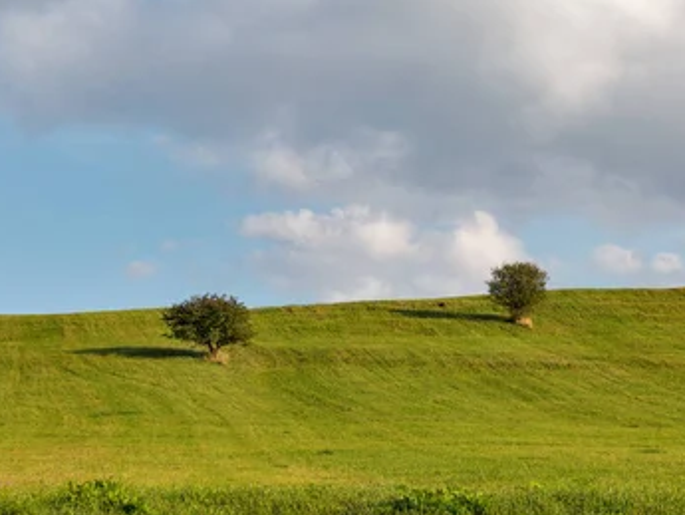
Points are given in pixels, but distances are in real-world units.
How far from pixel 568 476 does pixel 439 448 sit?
13.1 m

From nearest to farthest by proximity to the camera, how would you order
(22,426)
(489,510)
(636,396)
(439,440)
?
(489,510), (439,440), (22,426), (636,396)

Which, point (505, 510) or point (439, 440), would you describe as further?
point (439, 440)

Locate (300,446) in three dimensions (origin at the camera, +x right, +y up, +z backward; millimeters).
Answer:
(-1719, -7809, -42371)

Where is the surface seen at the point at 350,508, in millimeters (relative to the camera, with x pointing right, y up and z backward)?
(128, -3990, -16285)

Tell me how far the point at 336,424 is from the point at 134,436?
1058 cm

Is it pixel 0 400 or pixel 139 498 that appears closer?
pixel 139 498

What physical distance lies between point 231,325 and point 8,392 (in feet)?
56.6

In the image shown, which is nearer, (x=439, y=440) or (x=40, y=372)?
(x=439, y=440)

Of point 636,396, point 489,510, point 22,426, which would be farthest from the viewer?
point 636,396

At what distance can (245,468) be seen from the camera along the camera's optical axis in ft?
109

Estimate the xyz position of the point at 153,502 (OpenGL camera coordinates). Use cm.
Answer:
(-302, -392, -1649)

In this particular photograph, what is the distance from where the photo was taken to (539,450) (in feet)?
125

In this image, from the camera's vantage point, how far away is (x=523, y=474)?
94.1 feet

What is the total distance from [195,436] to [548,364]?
109ft

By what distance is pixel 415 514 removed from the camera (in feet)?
51.6

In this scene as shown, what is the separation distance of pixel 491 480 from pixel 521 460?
6861mm

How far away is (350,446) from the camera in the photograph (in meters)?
41.7

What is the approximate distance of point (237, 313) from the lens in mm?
75455

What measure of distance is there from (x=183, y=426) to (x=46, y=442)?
785cm

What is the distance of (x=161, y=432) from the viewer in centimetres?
4874

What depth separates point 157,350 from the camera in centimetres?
7832

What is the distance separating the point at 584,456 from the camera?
34.7 meters
